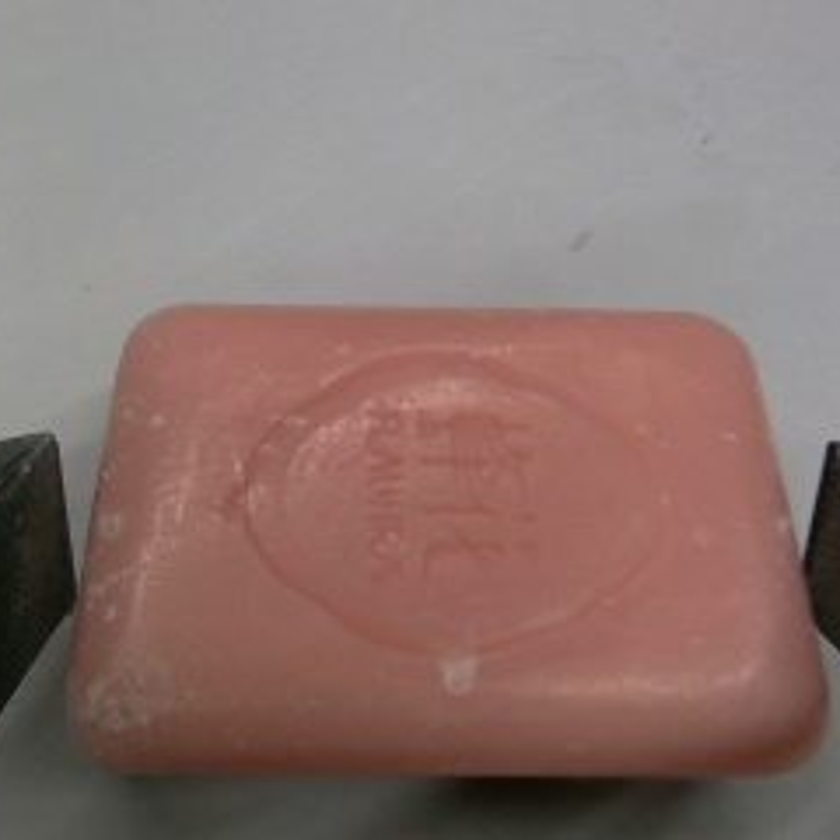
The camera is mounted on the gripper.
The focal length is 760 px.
Give me a length estimate for the pink soap at pixel <442, 568>. In inches, please. Number only. 2.8
Check whether the width of the pink soap at pixel <442, 568> is under 0.8 inches. nope
